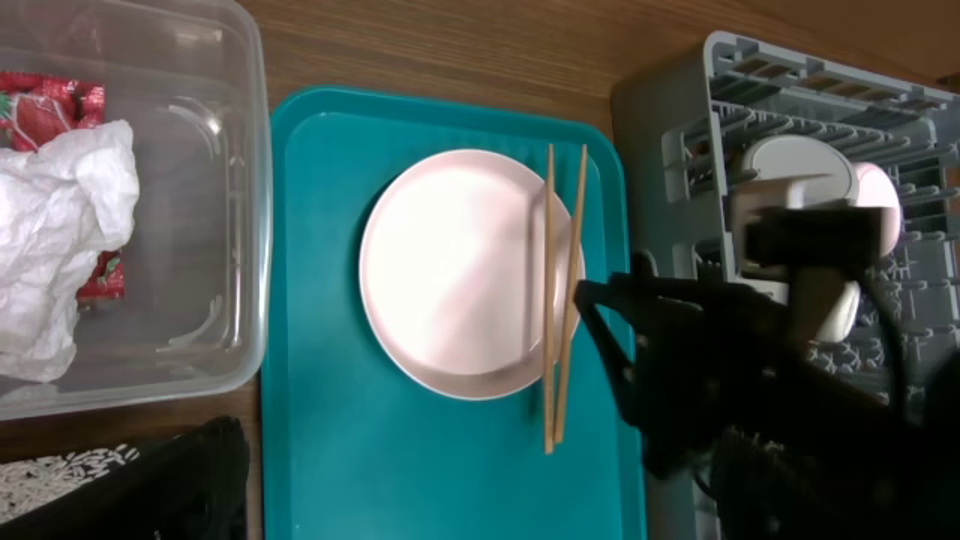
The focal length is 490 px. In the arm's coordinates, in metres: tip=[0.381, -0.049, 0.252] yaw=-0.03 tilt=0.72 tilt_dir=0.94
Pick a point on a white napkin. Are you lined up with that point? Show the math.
White napkin: pixel (68, 185)
Spot straight below the gripper: (306, 360)
Error right in the picture ≈ -0.119 m
Error up in the picture ≈ 0.087 m
Picture right, in the arm's axes = (cos(yaw), sin(yaw)) = (cos(-0.03), sin(-0.03)) = (1.000, -0.030)
Picture up, in the arm's axes = (-sin(yaw), cos(yaw)) = (0.030, 1.000)
Move = error right × picture right + error up × picture up = -0.119 × (1.000, -0.030) + 0.087 × (0.030, 1.000) = (-0.116, 0.091) m
Goal = tip + move = (0.381, -0.049) + (-0.116, 0.091) = (0.265, 0.042) m
Distance to move = √((-0.116)² + 0.091²) = 0.147 m
Lined up (within 0.02 m)? 0.147 ≥ 0.02, so no
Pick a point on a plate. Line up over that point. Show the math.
Plate: pixel (452, 246)
Spot straight below the gripper: (306, 360)
Error right in the picture ≈ 0.101 m
Error up in the picture ≈ 0.085 m
Picture right, in the arm's axes = (cos(yaw), sin(yaw)) = (cos(-0.03), sin(-0.03)) = (1.000, -0.030)
Picture up, in the arm's axes = (-sin(yaw), cos(yaw)) = (0.030, 1.000)
Move = error right × picture right + error up × picture up = 0.101 × (1.000, -0.030) + 0.085 × (0.030, 1.000) = (0.104, 0.082) m
Goal = tip + move = (0.381, -0.049) + (0.104, 0.082) = (0.485, 0.033) m
Distance to move = √(0.104² + 0.082²) = 0.132 m
Lined up before moving (within 0.02 m)? 0.132 ≥ 0.02, so no
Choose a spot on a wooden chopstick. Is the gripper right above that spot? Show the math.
Wooden chopstick: pixel (581, 179)
Spot straight below the gripper: (306, 360)
Error right in the picture ≈ 0.205 m
Error up in the picture ≈ 0.147 m
Picture right, in the arm's axes = (cos(yaw), sin(yaw)) = (cos(-0.03), sin(-0.03)) = (1.000, -0.030)
Picture up, in the arm's axes = (-sin(yaw), cos(yaw)) = (0.030, 1.000)
Move = error right × picture right + error up × picture up = 0.205 × (1.000, -0.030) + 0.147 × (0.030, 1.000) = (0.209, 0.141) m
Goal = tip + move = (0.381, -0.049) + (0.209, 0.141) = (0.590, 0.092) m
Distance to move = √(0.209² + 0.141²) = 0.252 m
Lined up (within 0.02 m)? 0.252 ≥ 0.02, so no
